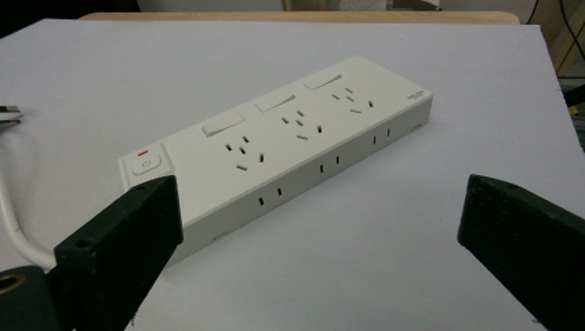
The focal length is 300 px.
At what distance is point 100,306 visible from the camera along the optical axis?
0.060 m

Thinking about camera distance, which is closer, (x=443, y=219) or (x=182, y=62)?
(x=443, y=219)

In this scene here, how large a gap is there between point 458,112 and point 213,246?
0.668ft

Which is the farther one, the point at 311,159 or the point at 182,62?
the point at 182,62

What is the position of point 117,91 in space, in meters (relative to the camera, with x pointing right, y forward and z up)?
(-0.194, 0.332, 0.082)

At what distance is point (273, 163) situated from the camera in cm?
18.3

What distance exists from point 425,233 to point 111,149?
0.252 metres

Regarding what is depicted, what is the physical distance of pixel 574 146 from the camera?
19.2 cm

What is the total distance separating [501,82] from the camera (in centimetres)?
25.0

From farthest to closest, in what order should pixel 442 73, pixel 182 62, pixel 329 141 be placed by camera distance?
pixel 182 62 → pixel 442 73 → pixel 329 141

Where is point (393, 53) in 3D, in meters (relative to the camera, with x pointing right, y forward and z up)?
(0.105, 0.308, 0.116)

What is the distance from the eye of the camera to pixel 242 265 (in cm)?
16.5

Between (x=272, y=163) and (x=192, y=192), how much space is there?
5.0 centimetres

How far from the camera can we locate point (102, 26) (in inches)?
20.00

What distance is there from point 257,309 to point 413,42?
0.305m

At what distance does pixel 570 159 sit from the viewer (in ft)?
0.609

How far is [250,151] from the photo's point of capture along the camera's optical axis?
0.193 m

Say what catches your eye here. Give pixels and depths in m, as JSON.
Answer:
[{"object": "strip", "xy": [276, 153], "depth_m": 0.188}]
